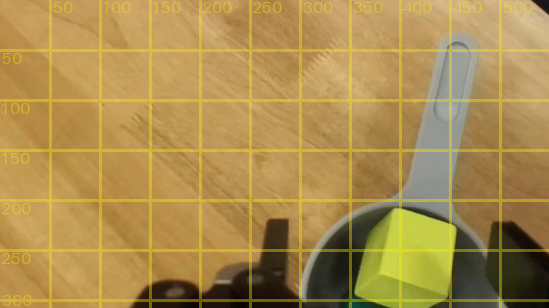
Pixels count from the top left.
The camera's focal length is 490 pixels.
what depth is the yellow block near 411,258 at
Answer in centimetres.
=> Approximately 19 cm.
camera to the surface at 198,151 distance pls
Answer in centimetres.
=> Approximately 28 cm.
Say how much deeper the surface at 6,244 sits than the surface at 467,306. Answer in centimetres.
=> Approximately 5 cm.
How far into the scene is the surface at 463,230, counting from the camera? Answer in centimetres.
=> Approximately 20 cm.
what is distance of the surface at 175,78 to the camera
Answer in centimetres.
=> Approximately 29 cm.
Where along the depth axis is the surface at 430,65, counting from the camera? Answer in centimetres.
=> Approximately 28 cm.
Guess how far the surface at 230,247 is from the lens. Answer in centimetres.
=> Approximately 26 cm.
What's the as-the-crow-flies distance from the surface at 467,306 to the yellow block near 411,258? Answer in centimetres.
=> Approximately 5 cm.
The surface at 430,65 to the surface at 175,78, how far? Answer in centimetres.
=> Approximately 15 cm.
